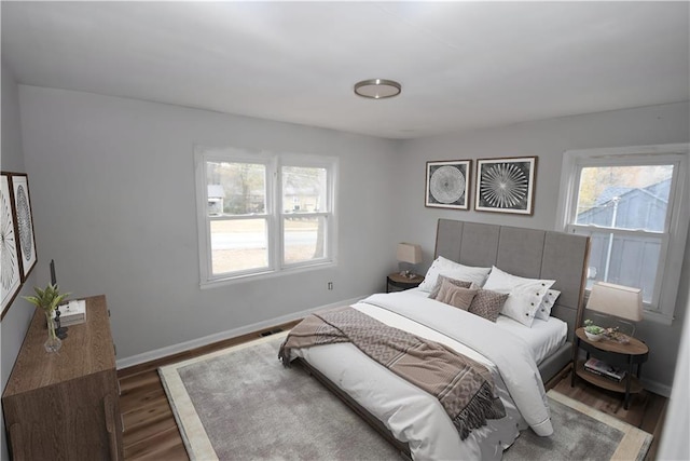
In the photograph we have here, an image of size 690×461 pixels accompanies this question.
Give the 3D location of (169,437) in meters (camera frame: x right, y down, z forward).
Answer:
(-1.21, 1.43, 2.29)

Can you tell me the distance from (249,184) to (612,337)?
3.75 metres

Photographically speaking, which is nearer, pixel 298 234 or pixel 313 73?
pixel 313 73

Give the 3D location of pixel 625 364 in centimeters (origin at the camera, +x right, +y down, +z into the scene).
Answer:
(222, 106, 262)

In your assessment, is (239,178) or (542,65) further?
(239,178)

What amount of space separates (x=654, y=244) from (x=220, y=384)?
12.8ft

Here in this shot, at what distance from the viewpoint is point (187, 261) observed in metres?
3.35

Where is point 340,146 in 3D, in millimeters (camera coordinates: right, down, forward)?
(-63, -1095, 4328)

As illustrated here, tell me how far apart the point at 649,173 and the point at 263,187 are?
3.70 m

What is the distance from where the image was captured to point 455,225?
4191 millimetres

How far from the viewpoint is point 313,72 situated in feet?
7.06

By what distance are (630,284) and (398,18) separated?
314 cm

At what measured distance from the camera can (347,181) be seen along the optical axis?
4.47m

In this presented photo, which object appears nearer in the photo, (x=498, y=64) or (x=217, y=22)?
(x=217, y=22)

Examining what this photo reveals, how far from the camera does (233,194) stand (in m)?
3.63

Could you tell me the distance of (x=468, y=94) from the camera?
2.57 meters

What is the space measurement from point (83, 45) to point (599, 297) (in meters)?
4.02

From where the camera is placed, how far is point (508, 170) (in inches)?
148

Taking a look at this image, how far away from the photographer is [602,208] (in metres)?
3.16

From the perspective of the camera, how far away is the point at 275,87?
98.0 inches

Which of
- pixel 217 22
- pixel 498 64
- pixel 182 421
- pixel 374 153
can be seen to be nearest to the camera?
pixel 217 22

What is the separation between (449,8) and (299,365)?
2.94 meters

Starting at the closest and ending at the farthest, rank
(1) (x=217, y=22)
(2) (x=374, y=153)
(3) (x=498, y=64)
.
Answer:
(1) (x=217, y=22) < (3) (x=498, y=64) < (2) (x=374, y=153)
